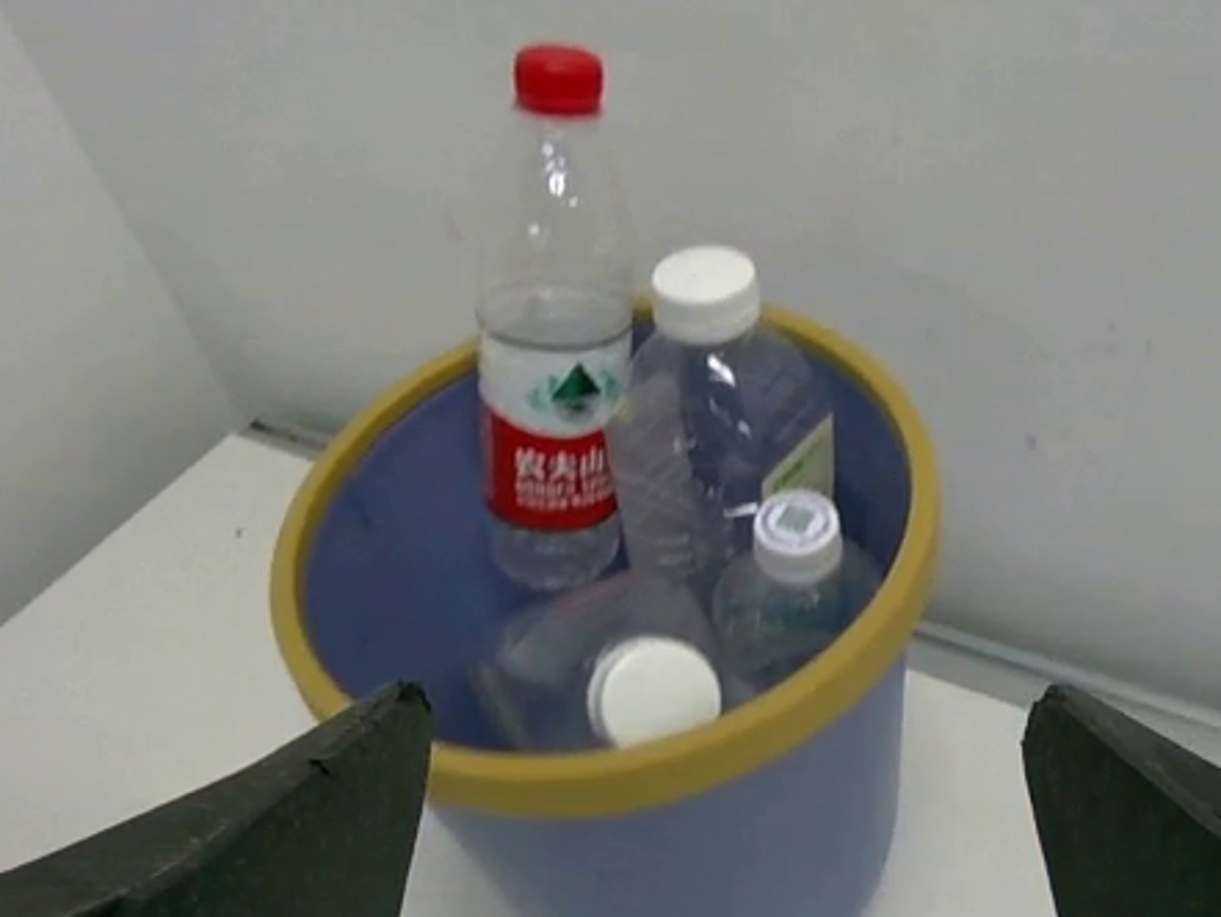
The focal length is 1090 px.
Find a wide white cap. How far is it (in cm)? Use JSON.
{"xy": [656, 683], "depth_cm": 33.7}
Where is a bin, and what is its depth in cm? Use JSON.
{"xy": [691, 868], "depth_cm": 39.3}
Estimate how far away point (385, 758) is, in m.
0.13
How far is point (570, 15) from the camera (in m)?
0.56
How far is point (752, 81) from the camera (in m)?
0.53
